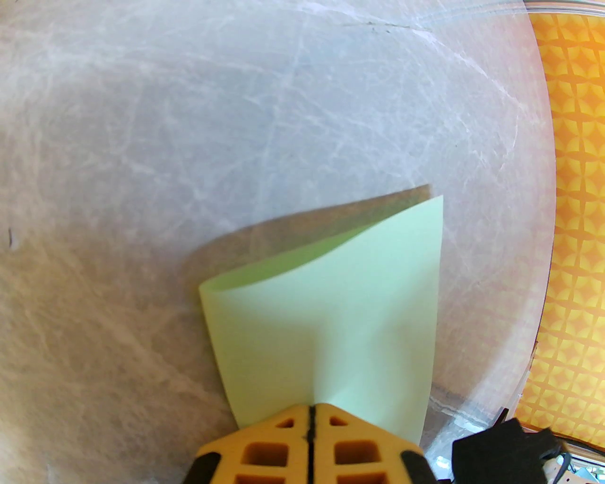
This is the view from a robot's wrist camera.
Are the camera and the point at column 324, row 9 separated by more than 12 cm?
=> No
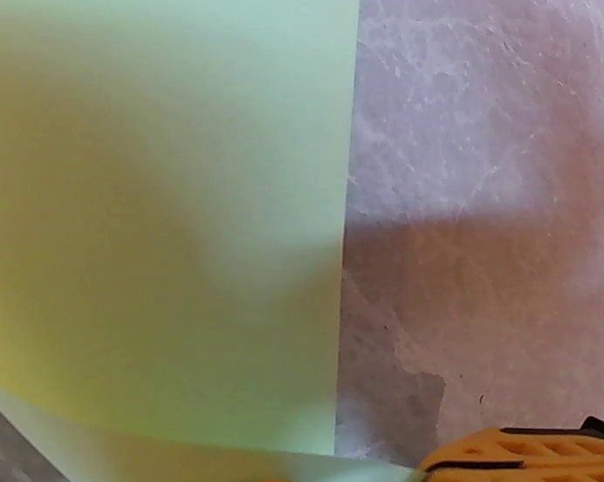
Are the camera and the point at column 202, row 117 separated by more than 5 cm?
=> Yes
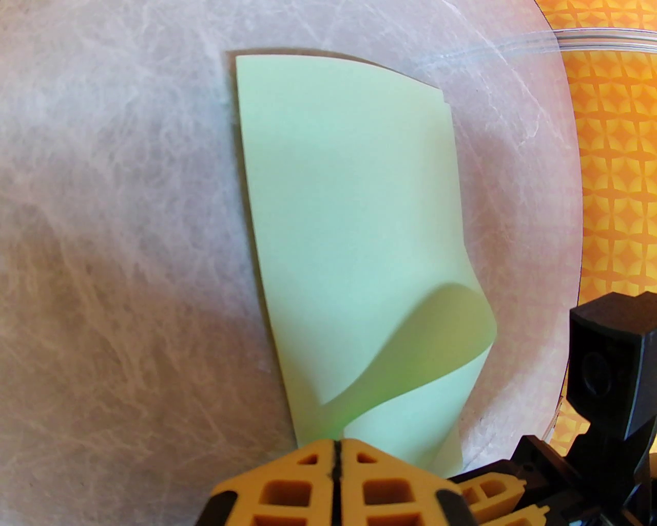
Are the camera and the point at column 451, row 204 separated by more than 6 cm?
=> Yes
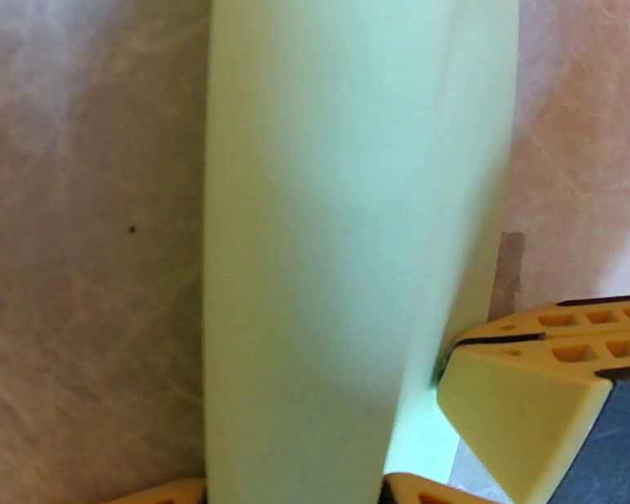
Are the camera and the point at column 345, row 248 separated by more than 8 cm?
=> No
